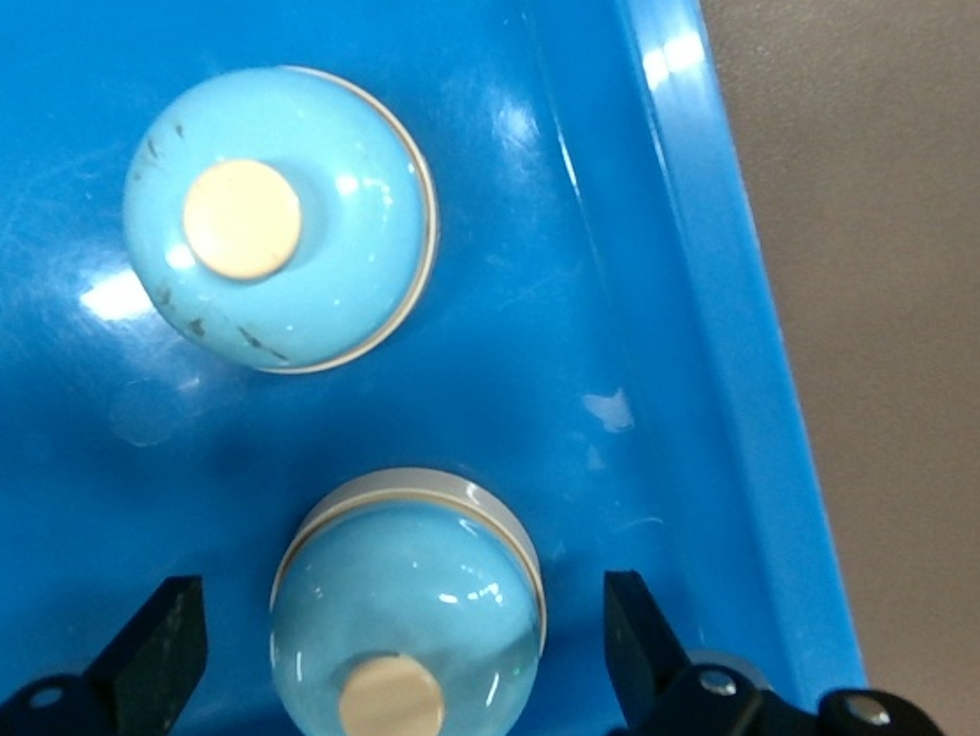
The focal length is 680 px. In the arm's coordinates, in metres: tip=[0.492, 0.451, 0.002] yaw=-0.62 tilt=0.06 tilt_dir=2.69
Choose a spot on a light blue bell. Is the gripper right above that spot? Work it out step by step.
Light blue bell: pixel (408, 599)
Where the gripper would land: (403, 585)
Offset right in the picture ~ 0.005 m
Offset up in the picture ~ 0.014 m, ignoring height (the point only appears below the landing spot because of the viewpoint)
Picture right, in the arm's axes = (cos(yaw), sin(yaw)) = (cos(-0.62), sin(-0.62)) = (0.814, -0.581)
Picture up, in the arm's axes = (-sin(yaw), cos(yaw)) = (0.581, 0.814)
Move = offset right * picture right + offset up * picture up = 0.005 * (0.814, -0.581) + 0.014 * (0.581, 0.814) = (0.012, 0.008) m
Target = tip + move = (0.492, 0.451) + (0.012, 0.008) = (0.504, 0.459) m
Length of the move = sqrt(0.012**2 + 0.008**2) = 0.014 m
Lined up (within 0.02 m)? 0.014 < 0.02, so yes
